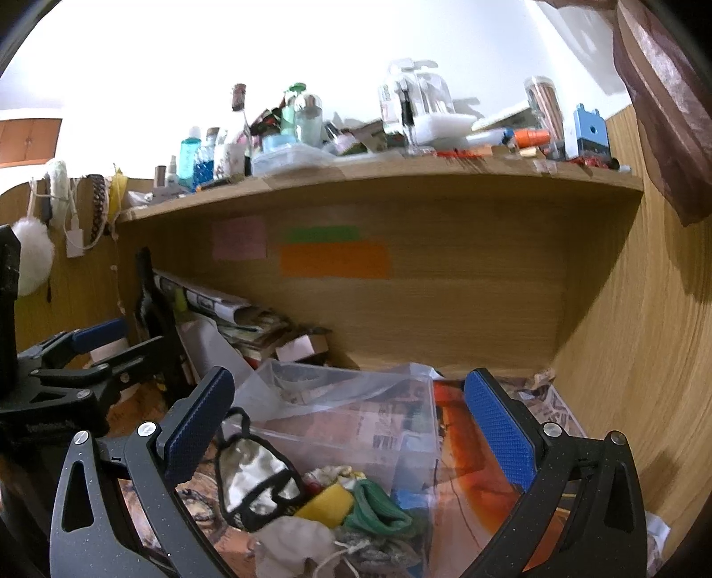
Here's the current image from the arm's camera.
* **bin position in the image:** <347, 422>
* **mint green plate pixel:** not visible
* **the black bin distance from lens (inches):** not in view
